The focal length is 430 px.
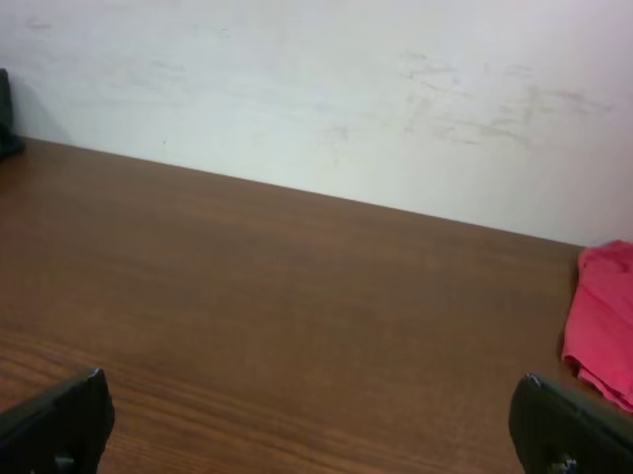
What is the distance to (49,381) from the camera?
289 millimetres

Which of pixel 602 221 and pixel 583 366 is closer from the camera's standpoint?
pixel 583 366

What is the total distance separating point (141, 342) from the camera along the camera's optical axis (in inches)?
13.03

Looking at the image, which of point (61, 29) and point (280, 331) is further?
point (61, 29)

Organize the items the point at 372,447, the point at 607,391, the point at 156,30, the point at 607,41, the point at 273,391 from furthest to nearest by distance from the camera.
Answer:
the point at 156,30 > the point at 607,41 > the point at 607,391 > the point at 273,391 > the point at 372,447

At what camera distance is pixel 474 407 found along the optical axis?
0.319m

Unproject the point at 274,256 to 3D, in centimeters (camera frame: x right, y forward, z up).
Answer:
(-4.5, 46.6, -2.1)

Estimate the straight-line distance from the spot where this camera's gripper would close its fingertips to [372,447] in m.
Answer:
0.214

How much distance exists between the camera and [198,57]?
1.902ft

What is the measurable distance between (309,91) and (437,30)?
17.4 cm

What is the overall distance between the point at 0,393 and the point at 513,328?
1.374 ft

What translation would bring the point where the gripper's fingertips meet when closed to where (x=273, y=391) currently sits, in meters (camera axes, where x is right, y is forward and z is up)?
(-0.030, 0.213, -0.077)

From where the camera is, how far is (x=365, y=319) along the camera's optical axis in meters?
0.393

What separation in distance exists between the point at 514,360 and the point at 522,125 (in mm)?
316

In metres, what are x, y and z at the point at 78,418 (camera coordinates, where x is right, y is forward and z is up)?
(-0.046, 0.081, -0.035)

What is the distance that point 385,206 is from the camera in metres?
0.626

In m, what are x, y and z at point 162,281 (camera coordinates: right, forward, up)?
(-0.145, 0.403, -0.042)

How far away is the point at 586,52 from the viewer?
1.624 ft

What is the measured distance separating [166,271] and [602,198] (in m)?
0.552

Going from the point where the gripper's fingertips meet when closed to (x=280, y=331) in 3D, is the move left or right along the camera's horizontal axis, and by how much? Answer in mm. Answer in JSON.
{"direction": "left", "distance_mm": 30}

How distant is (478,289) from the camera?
464 mm

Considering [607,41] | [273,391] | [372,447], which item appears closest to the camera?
[372,447]

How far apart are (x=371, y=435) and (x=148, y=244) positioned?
0.301 meters

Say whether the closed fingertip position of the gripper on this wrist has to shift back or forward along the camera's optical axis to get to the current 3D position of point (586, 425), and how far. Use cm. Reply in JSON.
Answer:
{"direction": "back", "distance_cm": 2.4}

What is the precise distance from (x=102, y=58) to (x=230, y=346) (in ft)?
1.626

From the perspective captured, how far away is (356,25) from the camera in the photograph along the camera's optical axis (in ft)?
1.728

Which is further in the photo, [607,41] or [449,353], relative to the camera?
[607,41]
